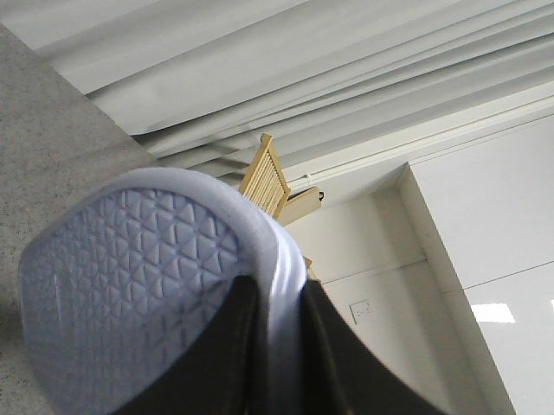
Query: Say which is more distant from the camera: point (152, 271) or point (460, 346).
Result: Point (460, 346).
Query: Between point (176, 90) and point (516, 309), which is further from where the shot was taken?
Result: Point (516, 309).
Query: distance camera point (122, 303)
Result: ~14.9 cm.
